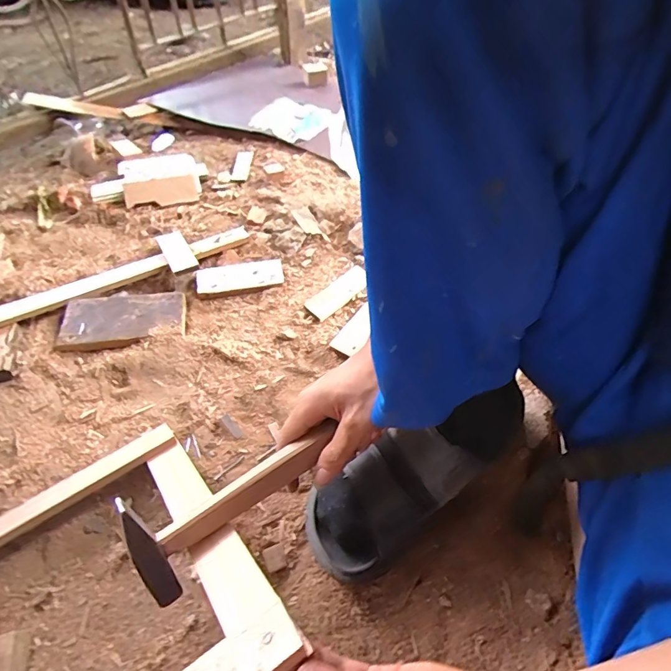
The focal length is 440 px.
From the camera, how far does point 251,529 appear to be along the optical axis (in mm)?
433

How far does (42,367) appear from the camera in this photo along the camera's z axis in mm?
554

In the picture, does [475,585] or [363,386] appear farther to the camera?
[475,585]

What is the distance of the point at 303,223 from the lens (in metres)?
0.747

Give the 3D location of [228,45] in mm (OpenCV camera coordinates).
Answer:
(-288, -780, 1192)

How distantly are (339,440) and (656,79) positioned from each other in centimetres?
29.2

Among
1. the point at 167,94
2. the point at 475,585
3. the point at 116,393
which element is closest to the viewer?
the point at 475,585

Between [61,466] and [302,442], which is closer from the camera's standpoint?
[302,442]

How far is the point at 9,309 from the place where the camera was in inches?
23.66

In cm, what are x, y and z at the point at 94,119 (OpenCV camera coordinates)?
(-57.9, -51.9, 106.9)

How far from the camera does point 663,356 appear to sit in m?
0.278

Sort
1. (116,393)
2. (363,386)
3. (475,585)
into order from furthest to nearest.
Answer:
1. (116,393)
2. (475,585)
3. (363,386)

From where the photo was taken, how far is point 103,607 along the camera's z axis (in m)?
0.393

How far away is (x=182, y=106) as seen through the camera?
1.049 metres

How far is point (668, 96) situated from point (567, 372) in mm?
202

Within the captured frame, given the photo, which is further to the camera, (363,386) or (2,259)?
(2,259)

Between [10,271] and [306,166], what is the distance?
551 millimetres

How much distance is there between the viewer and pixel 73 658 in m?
0.370

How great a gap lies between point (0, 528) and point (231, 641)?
30.3 cm

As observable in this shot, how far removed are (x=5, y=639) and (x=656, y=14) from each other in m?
0.572

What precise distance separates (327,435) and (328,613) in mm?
162

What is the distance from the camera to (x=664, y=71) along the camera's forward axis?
0.161m

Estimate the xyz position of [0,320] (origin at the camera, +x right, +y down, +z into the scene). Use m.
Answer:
(-0.446, -0.019, 0.591)
